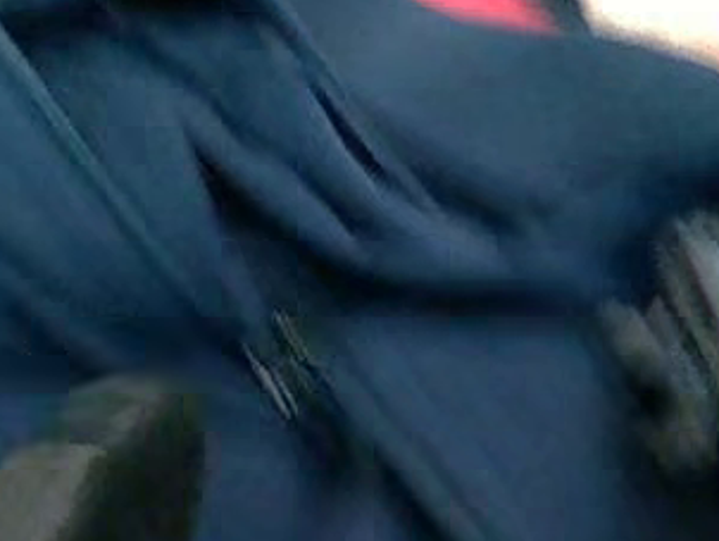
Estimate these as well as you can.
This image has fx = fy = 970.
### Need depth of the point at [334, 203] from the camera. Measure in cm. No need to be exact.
13 centimetres.

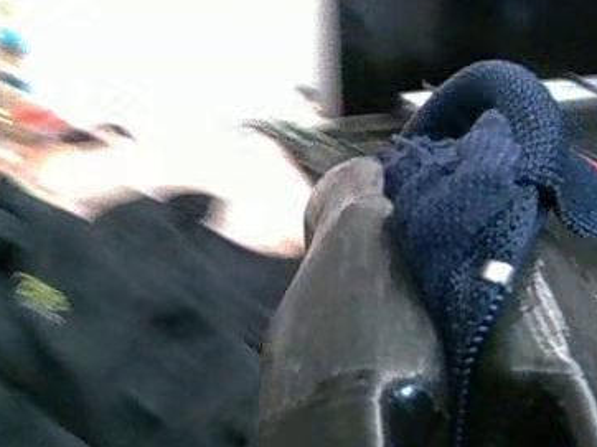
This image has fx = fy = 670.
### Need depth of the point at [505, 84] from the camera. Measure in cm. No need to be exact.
7 centimetres.

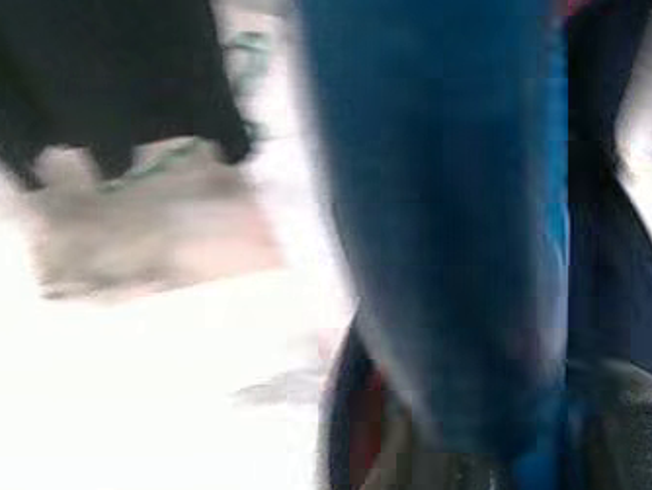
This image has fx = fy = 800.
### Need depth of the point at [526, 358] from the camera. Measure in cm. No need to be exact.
6 centimetres.

